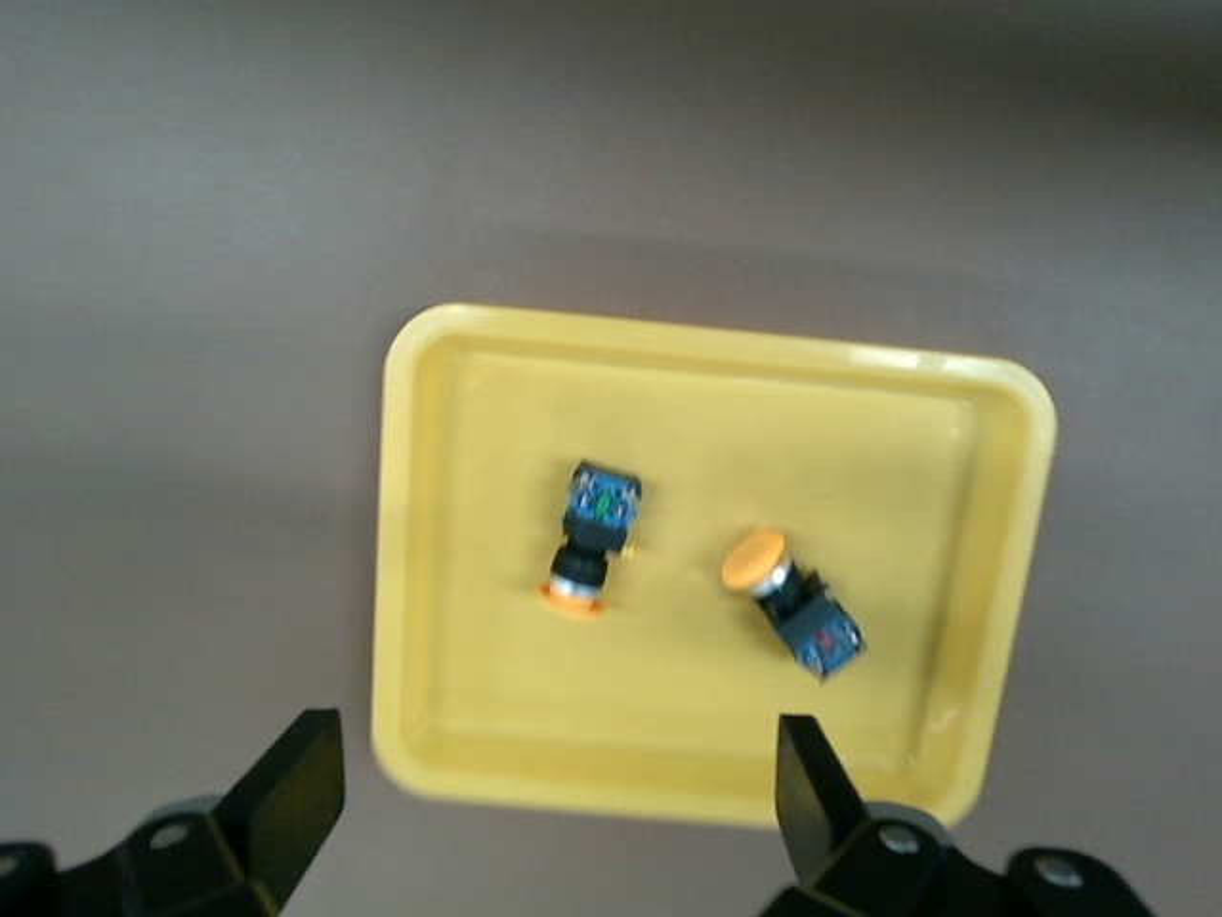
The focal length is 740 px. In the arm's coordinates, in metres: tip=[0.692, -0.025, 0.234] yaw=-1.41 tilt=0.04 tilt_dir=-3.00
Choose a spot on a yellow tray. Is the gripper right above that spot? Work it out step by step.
Yellow tray: at (898, 463)
Where the gripper would land: (590, 516)
Offset right in the picture ≈ 0.165 m
Offset up in the picture ≈ 0.020 m
Picture right, in the arm's axes = (cos(yaw), sin(yaw)) = (cos(-1.41), sin(-1.41)) = (0.160, -0.987)
Picture up, in the arm's axes = (-sin(yaw), cos(yaw)) = (0.987, 0.160)
Move = offset right × picture right + offset up × picture up = 0.165 × (0.160, -0.987) + 0.020 × (0.987, 0.160) = (0.046, -0.160) m
Goal = tip + move = (0.692, -0.025) + (0.046, -0.160) = (0.738, -0.185) m
Length of the move = √(0.046² + (-0.160)²) = 0.166 m
Lined up (within 0.02 m)? 0.166 ≥ 0.02, so no
